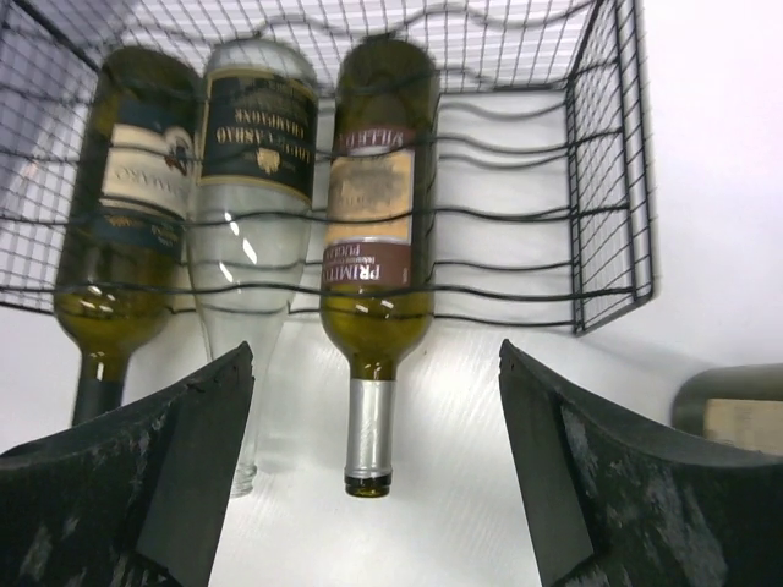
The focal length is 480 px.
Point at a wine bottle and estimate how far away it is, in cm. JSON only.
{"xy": [257, 129], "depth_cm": 30.3}
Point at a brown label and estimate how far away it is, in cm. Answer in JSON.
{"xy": [371, 188], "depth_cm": 29.0}
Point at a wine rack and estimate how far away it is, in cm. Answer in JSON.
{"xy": [545, 73], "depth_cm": 38.3}
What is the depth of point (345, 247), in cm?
28.7
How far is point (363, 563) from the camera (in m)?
0.33
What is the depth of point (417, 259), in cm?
29.0
